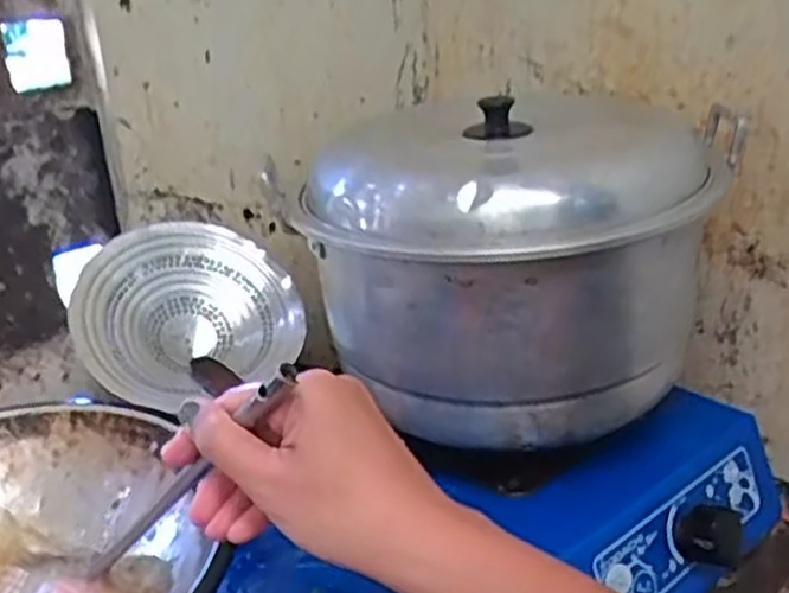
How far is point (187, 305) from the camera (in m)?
0.747
